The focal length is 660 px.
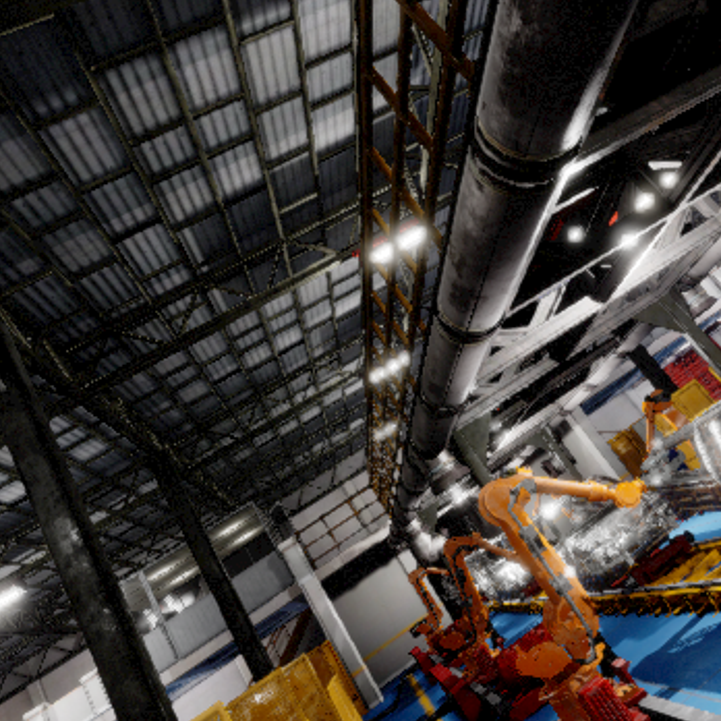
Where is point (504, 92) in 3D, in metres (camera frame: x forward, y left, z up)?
(2.59, -0.59, 1.11)

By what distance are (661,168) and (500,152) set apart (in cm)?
413

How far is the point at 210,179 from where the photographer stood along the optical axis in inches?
431

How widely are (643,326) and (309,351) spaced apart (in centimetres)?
1093

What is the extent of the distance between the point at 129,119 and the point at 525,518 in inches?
289

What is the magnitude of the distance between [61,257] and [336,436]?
20870mm

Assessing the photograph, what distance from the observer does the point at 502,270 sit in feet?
12.7

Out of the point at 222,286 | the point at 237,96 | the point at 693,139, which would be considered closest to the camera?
the point at 693,139

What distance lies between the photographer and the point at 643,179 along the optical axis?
5887mm

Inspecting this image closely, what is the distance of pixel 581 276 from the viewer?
776cm

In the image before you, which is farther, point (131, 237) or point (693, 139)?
point (131, 237)

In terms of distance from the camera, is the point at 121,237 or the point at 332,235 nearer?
the point at 121,237

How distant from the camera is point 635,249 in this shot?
6.57 metres

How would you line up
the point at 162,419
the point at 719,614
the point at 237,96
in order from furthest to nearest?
the point at 162,419
the point at 237,96
the point at 719,614

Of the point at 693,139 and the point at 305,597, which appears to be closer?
the point at 693,139

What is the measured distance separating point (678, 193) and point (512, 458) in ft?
53.2

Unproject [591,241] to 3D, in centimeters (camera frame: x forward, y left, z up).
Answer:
(561, -203, 106)

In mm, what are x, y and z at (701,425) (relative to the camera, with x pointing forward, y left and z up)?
(5886, -3081, -564)

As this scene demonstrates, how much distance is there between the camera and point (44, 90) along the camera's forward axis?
8.06 m

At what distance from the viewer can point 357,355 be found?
75.1ft

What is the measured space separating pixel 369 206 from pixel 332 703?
10428 mm

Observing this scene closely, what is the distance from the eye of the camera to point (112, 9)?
7578 mm

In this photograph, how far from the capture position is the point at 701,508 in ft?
20.9
